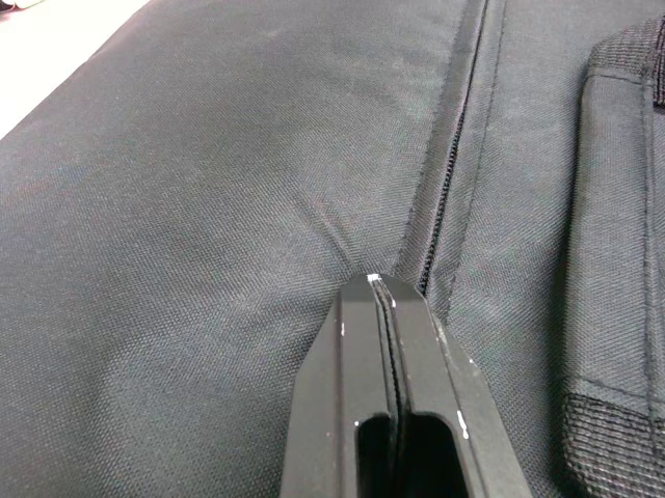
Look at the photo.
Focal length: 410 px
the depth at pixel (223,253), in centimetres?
10.2
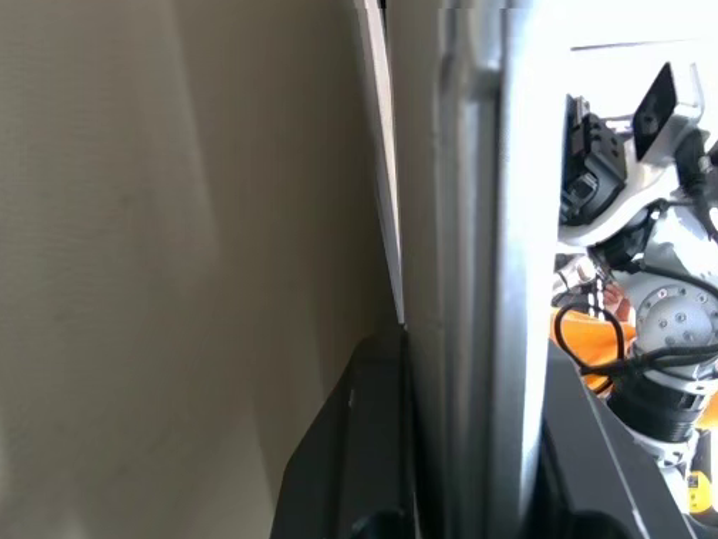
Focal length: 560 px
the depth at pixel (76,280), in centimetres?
7.6
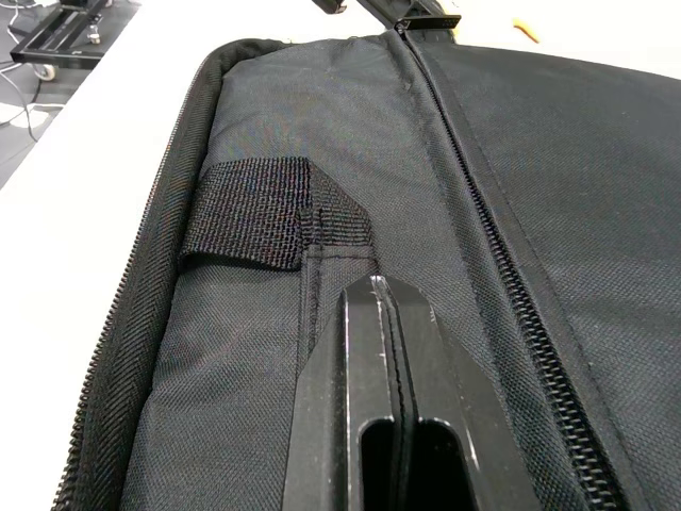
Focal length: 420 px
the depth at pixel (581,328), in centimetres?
8.6
